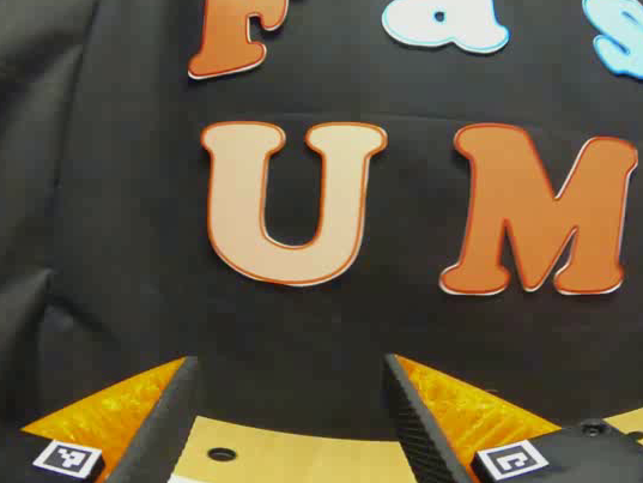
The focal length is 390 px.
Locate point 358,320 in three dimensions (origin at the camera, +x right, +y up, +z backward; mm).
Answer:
(71, -170, -709)

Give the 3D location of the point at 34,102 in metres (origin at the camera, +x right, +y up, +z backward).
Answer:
(-0.619, 0.321, -0.602)

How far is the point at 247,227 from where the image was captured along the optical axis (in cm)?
70.4

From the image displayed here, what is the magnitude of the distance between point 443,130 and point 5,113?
87.5 centimetres

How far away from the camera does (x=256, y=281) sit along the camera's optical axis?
0.720 meters

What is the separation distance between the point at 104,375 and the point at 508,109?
40.78 inches

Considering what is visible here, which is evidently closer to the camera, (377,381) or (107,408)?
(107,408)

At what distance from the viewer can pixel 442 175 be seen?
25.19 inches

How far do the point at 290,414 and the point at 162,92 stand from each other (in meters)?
0.838

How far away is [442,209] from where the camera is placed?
2.145ft

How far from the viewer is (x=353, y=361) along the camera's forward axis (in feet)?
2.382

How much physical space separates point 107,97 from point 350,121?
0.530 meters

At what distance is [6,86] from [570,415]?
5.010ft

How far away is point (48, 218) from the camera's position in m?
0.673

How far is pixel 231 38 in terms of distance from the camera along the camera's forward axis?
2.169ft

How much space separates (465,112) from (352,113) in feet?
0.667

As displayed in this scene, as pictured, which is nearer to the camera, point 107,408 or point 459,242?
point 107,408

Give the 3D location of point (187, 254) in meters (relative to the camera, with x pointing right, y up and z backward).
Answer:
(-0.268, -0.035, -0.737)

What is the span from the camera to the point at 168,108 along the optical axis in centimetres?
70.2

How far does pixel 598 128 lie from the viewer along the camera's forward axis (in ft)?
1.652
